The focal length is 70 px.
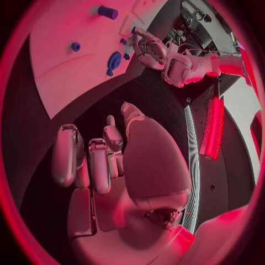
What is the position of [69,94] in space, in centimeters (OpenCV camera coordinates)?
(-16.8, -8.3, 15.6)

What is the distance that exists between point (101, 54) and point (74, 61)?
0.285 feet

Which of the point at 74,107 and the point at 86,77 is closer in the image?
the point at 86,77

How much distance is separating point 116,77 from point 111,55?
0.166 meters

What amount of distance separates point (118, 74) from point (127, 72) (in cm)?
11.0

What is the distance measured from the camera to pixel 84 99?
242 millimetres

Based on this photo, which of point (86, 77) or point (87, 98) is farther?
point (87, 98)

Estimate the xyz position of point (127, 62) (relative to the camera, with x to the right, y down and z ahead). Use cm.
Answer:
(-1.3, -28.7, 31.7)

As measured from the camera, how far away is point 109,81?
0.321 meters

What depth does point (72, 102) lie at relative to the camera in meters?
0.190

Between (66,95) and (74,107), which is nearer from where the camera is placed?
(66,95)

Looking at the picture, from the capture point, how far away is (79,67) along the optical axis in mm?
128

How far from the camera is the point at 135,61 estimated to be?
0.380m

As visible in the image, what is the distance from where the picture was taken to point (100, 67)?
195 millimetres

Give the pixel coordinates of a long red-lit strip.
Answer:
[212,130]

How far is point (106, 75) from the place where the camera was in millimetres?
258

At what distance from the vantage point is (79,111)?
0.263 meters

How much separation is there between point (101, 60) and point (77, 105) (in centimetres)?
15.0
